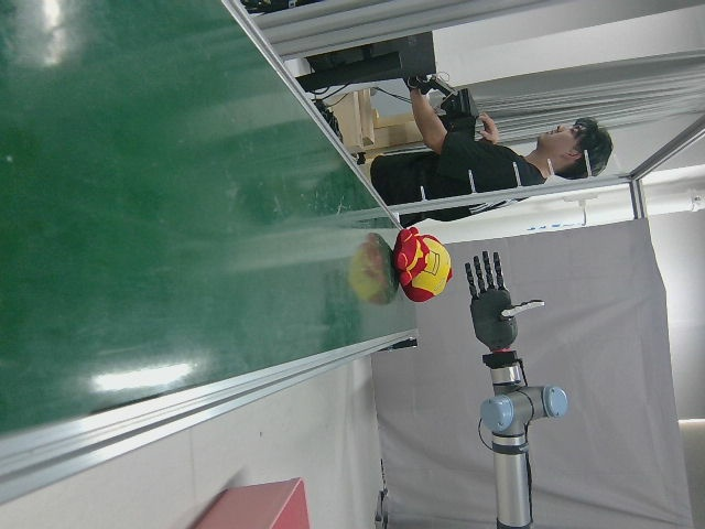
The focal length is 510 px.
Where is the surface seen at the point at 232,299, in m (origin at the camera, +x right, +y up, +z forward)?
(-0.071, -0.020, 0.299)

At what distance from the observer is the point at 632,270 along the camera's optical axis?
1.573 m

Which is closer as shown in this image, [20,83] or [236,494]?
[20,83]

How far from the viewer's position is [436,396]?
1704mm

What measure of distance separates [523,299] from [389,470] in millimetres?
732

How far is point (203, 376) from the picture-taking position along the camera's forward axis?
25.6 cm

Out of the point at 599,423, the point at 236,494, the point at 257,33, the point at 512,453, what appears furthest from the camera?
the point at 599,423

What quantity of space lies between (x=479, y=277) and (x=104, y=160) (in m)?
1.234

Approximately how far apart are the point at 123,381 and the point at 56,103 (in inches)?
4.16

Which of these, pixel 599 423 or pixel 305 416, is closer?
pixel 305 416

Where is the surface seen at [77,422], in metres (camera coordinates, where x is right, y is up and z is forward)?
(-0.095, -0.054, 0.175)

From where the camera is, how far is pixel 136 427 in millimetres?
205

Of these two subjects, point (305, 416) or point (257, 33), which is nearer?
point (257, 33)

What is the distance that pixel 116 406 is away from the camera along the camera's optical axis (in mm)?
194

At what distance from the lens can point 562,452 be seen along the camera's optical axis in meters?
1.591

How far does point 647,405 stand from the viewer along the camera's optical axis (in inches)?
60.79

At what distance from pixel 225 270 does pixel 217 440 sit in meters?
0.457

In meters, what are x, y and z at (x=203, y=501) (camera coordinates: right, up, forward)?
(-0.184, -0.290, 0.620)

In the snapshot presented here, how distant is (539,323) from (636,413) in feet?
1.272

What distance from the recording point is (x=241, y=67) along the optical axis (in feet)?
1.166

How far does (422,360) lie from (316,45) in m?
1.268

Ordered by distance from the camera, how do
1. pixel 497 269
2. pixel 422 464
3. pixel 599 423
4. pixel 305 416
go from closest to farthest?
1. pixel 305 416
2. pixel 497 269
3. pixel 599 423
4. pixel 422 464

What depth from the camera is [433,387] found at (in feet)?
5.603
